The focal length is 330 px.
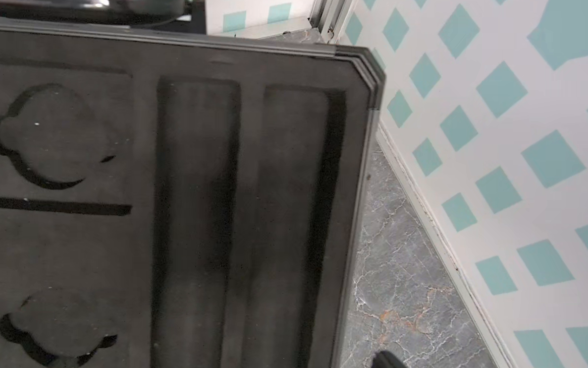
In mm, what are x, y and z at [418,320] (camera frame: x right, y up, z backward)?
(100, -107, -307)

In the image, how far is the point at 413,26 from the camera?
1.229 ft

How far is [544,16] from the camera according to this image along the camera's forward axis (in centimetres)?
27.2

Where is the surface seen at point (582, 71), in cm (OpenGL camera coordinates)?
(17.7, 6.6, -26.0)

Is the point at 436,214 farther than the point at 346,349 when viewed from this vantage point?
Yes

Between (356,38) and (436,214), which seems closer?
(436,214)

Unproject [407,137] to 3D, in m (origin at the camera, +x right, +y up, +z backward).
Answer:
(0.123, 0.049, -0.418)

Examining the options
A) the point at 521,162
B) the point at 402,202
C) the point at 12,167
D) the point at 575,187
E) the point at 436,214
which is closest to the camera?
the point at 12,167

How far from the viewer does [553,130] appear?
28.3 centimetres

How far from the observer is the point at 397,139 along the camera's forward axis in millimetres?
433

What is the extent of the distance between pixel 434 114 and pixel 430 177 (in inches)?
2.51

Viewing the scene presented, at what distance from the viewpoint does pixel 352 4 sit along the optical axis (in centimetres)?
44.7

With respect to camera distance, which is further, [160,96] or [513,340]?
[513,340]

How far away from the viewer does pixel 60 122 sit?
9.8cm

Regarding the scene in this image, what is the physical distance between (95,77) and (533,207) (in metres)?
0.33

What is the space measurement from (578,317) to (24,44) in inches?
15.02

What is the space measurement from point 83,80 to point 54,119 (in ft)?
0.05

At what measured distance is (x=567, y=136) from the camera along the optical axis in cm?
27.5

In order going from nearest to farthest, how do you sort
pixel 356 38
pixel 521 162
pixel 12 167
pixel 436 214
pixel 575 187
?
pixel 12 167
pixel 575 187
pixel 521 162
pixel 436 214
pixel 356 38

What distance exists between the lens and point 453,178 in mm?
374

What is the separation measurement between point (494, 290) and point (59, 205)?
1.246 feet

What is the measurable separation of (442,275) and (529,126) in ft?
0.42

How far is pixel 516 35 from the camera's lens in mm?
290
